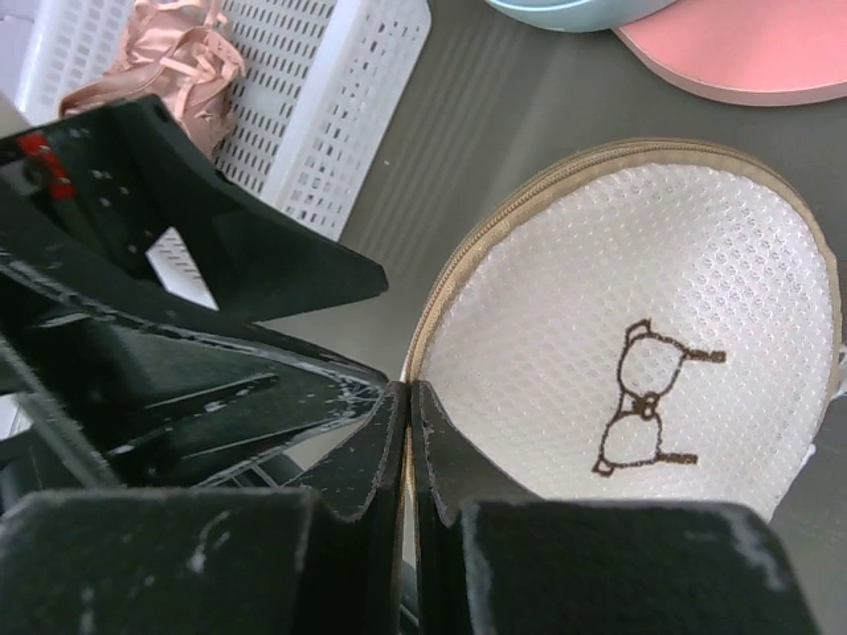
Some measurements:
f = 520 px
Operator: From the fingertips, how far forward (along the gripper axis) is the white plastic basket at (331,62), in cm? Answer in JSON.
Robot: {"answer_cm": 17.8}
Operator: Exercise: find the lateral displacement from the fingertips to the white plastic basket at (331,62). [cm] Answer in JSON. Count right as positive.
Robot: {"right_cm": -4.0}
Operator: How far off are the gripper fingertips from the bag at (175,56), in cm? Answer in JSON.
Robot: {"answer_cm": 41.8}
